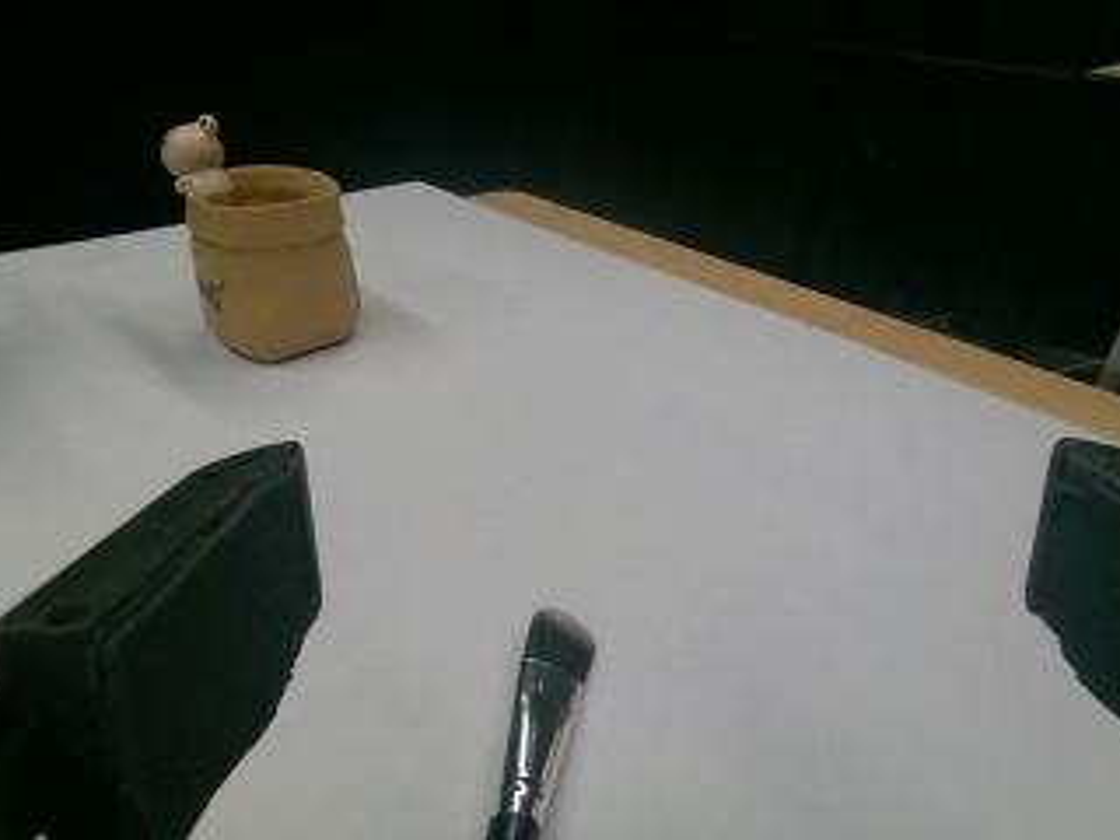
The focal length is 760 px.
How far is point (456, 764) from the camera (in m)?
0.20
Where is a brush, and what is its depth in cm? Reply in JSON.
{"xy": [544, 719], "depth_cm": 20.0}
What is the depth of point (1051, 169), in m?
1.75
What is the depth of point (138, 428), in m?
0.32
